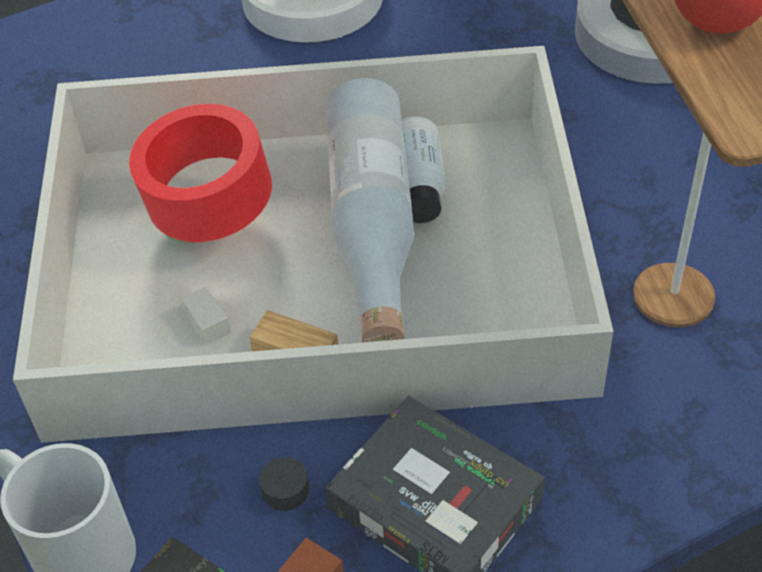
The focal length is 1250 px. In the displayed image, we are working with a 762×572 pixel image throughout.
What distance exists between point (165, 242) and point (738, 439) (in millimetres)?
464

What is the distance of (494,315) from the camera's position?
93.7cm

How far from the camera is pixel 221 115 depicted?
965mm

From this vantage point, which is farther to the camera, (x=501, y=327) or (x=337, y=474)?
(x=501, y=327)

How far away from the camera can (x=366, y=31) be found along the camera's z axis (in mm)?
1167

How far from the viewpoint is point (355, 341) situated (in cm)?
92.7

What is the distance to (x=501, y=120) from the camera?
107.5cm

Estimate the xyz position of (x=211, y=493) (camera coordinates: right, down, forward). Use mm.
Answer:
(-116, 142, 851)

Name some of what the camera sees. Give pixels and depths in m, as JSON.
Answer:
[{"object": "box", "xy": [434, 492], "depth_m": 0.812}]

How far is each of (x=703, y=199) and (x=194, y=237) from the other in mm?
409

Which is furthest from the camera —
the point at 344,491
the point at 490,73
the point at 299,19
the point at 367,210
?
the point at 299,19

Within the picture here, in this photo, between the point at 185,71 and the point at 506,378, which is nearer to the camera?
the point at 506,378

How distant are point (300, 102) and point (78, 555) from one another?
44.1 centimetres

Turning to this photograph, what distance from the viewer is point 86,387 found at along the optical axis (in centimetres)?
83.8

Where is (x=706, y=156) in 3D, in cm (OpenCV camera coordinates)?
(21.6, -8.6, 82.8)

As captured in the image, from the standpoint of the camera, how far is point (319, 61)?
114.2 centimetres

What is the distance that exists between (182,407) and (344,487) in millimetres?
132

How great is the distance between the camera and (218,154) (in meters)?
1.002
